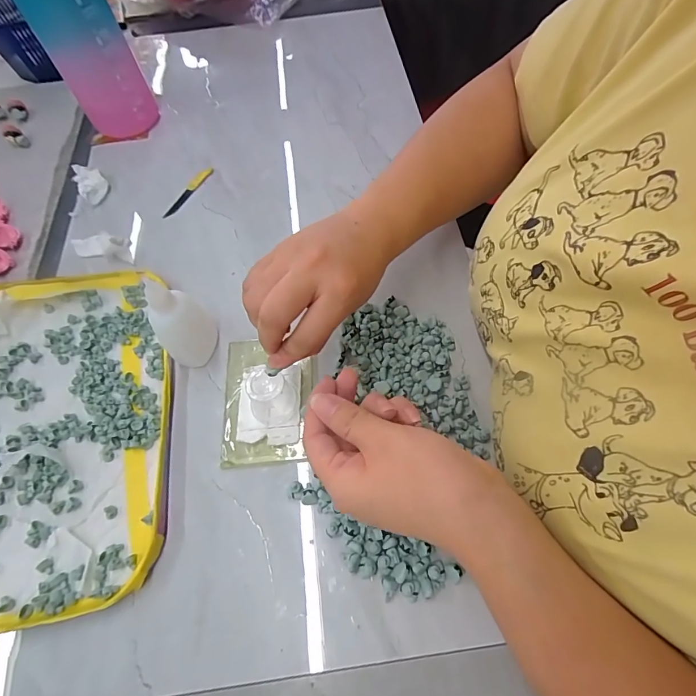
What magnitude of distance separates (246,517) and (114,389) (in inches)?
6.03

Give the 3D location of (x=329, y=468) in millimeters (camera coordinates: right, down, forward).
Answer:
(-10, 65, 217)

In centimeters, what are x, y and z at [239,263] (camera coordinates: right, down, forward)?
(-10.5, -8.3, 40.4)

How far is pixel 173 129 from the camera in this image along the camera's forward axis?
525mm

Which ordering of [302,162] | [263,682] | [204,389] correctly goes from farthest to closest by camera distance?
[302,162]
[204,389]
[263,682]

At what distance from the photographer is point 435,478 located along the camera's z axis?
186 millimetres

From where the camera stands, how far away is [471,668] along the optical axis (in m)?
0.232

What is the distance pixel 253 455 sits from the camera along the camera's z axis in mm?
302

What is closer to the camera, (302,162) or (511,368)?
(511,368)

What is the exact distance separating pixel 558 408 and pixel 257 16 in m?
0.715

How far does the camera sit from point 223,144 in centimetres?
50.1

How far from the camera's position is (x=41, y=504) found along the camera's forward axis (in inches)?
11.35

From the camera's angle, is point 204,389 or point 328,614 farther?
point 204,389

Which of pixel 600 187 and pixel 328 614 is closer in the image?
pixel 600 187

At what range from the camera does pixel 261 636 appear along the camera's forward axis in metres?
0.248

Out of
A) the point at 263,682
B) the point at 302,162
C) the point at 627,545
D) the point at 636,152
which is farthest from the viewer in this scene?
the point at 302,162

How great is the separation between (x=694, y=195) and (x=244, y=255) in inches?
13.64

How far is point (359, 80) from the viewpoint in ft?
1.786

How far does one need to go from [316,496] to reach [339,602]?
6.7cm

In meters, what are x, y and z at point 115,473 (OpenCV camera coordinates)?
(-0.172, 0.094, 0.301)

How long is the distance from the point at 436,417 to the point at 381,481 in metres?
0.113

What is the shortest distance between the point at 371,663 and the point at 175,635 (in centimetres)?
12.4

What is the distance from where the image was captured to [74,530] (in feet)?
0.917
